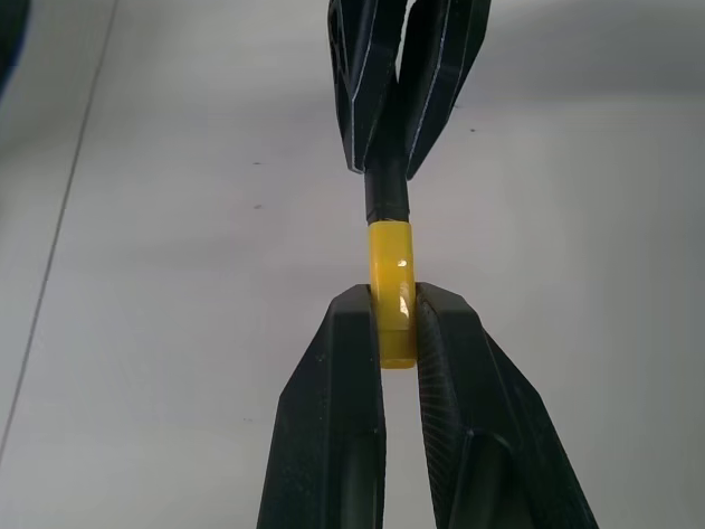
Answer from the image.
Question: The point at column 343, row 94 is how far from the camera? A rough figure will do.
Answer: The depth is 0.11 m.

Question: The point at column 512, row 375 is how far from the camera? A rough figure will do.
Answer: The depth is 0.07 m.

Question: The point at column 448, row 417 is how far from the camera? A rough figure will do.
Answer: The depth is 0.06 m.

